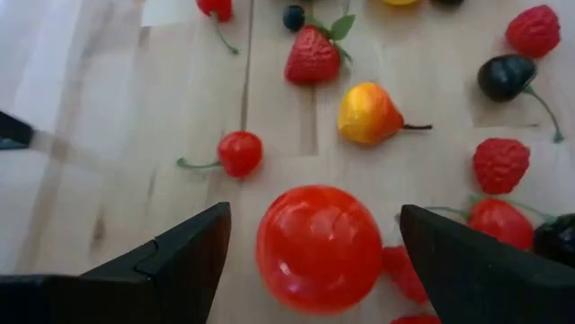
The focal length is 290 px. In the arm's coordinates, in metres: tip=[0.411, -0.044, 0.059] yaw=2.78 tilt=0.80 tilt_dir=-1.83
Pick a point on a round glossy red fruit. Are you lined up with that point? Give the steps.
Round glossy red fruit: at (320, 247)
Where the gripper would land if it went straight down: (317, 219)
Error right in the picture: about 0.001 m
Error up in the picture: about -0.011 m
Picture right, in the arm's axes = (cos(yaw), sin(yaw)) = (cos(2.78), sin(2.78)) = (-0.935, 0.354)
Picture up, in the arm's axes = (-sin(yaw), cos(yaw)) = (-0.354, -0.935)
Move = error right * picture right + error up * picture up = 0.001 * (-0.935, 0.354) + (-0.011) * (-0.354, -0.935) = (0.003, 0.011) m
New position = tip + move = (0.411, -0.044) + (0.003, 0.011) = (0.414, -0.033) m
Distance to move = sqrt(0.003^2 + 0.011^2) = 0.011 m
Lined up (within 0.02 m)? 0.011 < 0.02, so yes
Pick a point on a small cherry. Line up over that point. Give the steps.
Small cherry: at (240, 152)
Where the gripper would land if it went straight down: (317, 219)
Error right in the picture: about -0.039 m
Error up in the picture: about 0.041 m
Picture right, in the arm's axes = (cos(yaw), sin(yaw)) = (cos(2.78), sin(2.78)) = (-0.935, 0.354)
Picture up, in the arm's axes = (-sin(yaw), cos(yaw)) = (-0.354, -0.935)
Move = error right * picture right + error up * picture up = -0.039 * (-0.935, 0.354) + 0.041 * (-0.354, -0.935) = (0.022, -0.052) m
New position = tip + move = (0.411, -0.044) + (0.022, -0.052) = (0.433, -0.096) m
Distance to move = sqrt(0.022^2 + (-0.052)^2) = 0.056 m
Already lined up (within 0.02 m)? 0.056 >= 0.02, so no
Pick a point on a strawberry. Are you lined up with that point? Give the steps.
Strawberry: at (313, 58)
Where the gripper would land if it went straight down: (317, 219)
Error right in the picture: about 0.001 m
Error up in the picture: about 0.092 m
Picture right, in the arm's axes = (cos(yaw), sin(yaw)) = (cos(2.78), sin(2.78)) = (-0.935, 0.354)
Picture up, in the arm's axes = (-sin(yaw), cos(yaw)) = (-0.354, -0.935)
Move = error right * picture right + error up * picture up = 0.001 * (-0.935, 0.354) + 0.092 * (-0.354, -0.935) = (-0.034, -0.086) m
New position = tip + move = (0.411, -0.044) + (-0.034, -0.086) = (0.377, -0.130) m
Distance to move = sqrt((-0.034)^2 + (-0.086)^2) = 0.092 m
Lined up (within 0.02 m)? 0.092 >= 0.02, so no
